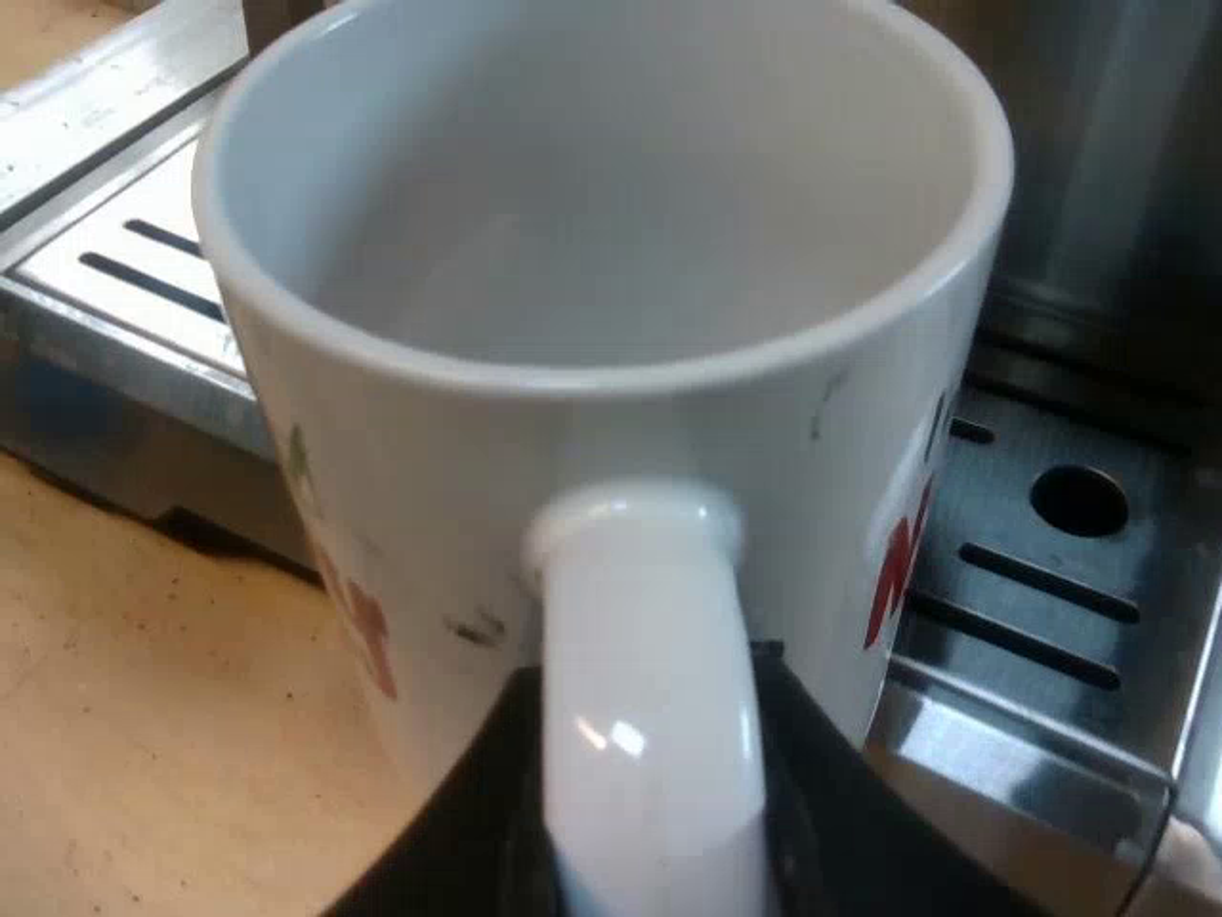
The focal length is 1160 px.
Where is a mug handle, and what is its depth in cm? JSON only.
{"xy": [652, 715], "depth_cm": 8.7}
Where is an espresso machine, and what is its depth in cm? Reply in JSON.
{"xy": [1051, 717], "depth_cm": 20.8}
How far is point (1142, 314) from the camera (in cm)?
26.7
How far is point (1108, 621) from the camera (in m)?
0.223
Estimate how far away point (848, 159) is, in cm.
15.5
